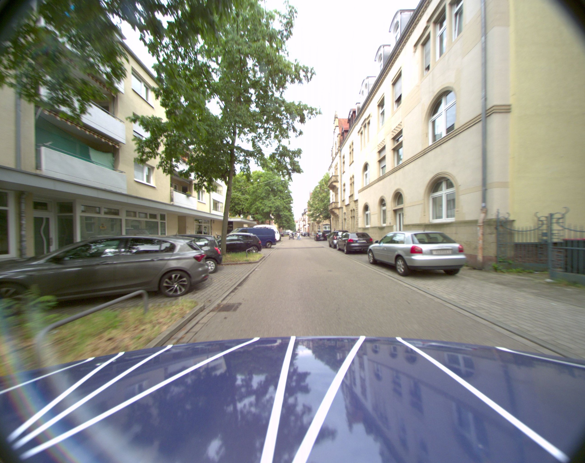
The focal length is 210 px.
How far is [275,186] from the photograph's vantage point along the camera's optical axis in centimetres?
3135

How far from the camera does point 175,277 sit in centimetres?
499

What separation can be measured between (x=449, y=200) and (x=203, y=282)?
422 inches

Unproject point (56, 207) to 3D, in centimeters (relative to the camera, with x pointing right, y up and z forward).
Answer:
(-1065, 118, 924)

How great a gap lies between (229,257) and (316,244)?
13.2 metres

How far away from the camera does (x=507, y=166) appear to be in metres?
6.61

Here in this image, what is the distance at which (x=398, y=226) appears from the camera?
13.3 meters

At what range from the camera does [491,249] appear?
6742 mm

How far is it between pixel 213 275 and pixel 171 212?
8921 millimetres

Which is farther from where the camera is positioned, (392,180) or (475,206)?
(392,180)

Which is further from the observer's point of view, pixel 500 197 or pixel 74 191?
pixel 74 191

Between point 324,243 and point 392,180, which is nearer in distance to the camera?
point 392,180

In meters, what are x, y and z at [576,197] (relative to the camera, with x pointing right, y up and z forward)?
(8.95, 1.14, 6.51)

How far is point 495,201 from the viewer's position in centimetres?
666

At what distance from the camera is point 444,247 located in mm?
5760

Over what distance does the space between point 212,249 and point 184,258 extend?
8.89ft

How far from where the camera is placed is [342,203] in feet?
88.6

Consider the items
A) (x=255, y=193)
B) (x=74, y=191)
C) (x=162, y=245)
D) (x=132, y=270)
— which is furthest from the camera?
(x=255, y=193)

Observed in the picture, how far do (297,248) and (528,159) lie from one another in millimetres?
16000

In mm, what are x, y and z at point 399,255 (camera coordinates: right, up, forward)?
(3333, -696, 6493)

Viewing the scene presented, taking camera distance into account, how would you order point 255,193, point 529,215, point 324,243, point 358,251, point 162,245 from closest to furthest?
point 162,245, point 529,215, point 358,251, point 324,243, point 255,193

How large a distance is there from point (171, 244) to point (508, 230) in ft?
32.7

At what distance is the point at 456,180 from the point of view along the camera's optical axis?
819 cm
